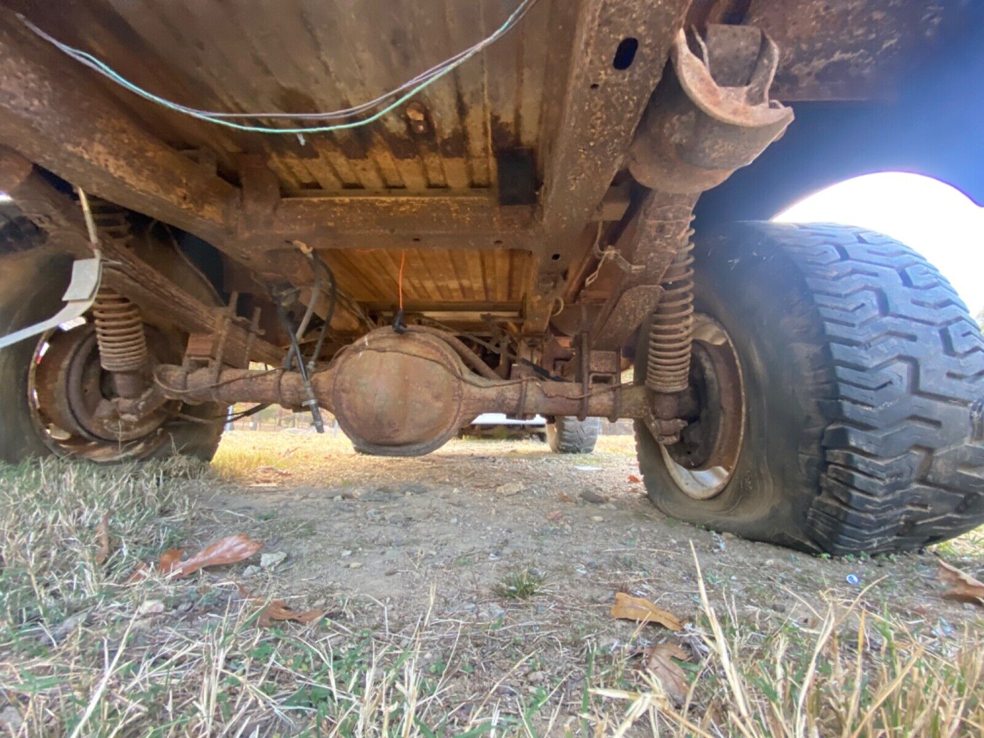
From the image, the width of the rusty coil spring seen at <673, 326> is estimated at 8.3 centimeters.
